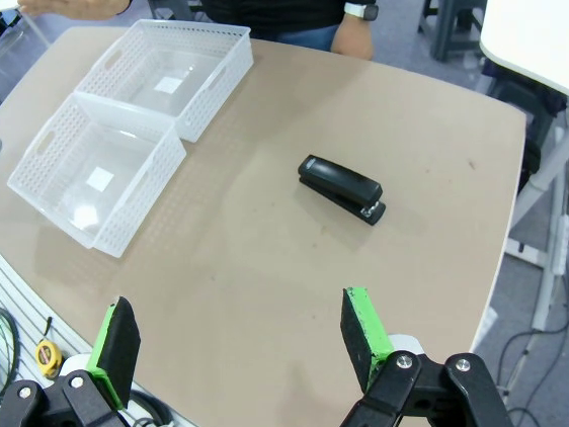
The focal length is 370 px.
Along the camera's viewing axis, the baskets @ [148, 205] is 51.6 cm out.
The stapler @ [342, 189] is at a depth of 43.0 cm.
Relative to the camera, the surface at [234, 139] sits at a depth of 55.1 cm.
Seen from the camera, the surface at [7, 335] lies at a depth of 62.9 cm.
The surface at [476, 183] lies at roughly 44.9 cm from the camera.
